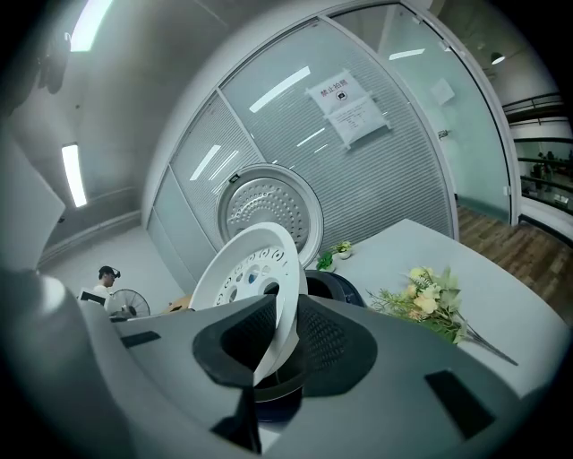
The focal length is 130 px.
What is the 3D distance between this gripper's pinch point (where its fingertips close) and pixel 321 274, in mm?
149

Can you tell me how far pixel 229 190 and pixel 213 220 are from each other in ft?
3.98

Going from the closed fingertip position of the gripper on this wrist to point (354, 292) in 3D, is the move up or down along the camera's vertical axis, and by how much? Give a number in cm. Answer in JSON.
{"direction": "down", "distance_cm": 3.9}

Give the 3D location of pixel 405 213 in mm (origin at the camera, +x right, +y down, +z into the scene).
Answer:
(819, -100, 738)

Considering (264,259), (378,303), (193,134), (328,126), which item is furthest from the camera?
(193,134)

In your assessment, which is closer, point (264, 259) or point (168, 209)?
point (264, 259)

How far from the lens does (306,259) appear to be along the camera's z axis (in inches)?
11.33

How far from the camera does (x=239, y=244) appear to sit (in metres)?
0.20

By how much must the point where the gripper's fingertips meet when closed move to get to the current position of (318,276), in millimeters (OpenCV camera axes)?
(68, 35, 128)

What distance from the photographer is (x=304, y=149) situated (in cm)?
82.5

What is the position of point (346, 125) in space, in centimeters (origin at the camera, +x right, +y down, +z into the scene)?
(38.4, -64.0, 67.3)

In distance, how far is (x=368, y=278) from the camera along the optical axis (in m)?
0.42

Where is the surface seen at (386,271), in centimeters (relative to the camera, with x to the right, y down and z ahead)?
(35.0, 14.7, 39.0)

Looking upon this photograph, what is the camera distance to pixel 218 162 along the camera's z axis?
1078 millimetres

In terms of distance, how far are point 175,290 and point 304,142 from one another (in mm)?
3633

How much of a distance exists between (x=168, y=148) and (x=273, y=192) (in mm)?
1985

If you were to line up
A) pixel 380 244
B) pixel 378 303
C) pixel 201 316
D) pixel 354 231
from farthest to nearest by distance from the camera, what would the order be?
pixel 354 231 → pixel 380 244 → pixel 378 303 → pixel 201 316

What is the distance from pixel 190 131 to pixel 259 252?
1688 millimetres

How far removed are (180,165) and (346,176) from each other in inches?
68.50

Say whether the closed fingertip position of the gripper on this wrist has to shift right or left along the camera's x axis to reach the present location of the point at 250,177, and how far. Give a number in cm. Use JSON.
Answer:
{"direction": "left", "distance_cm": 6.9}

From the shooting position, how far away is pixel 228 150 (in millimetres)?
1002

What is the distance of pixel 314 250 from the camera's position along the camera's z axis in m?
0.28

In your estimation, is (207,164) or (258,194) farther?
(207,164)

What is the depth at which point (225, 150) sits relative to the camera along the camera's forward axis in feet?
3.32

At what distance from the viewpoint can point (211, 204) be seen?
126.9 cm

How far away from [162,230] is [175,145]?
5.094 feet

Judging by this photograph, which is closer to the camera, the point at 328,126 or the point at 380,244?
the point at 380,244
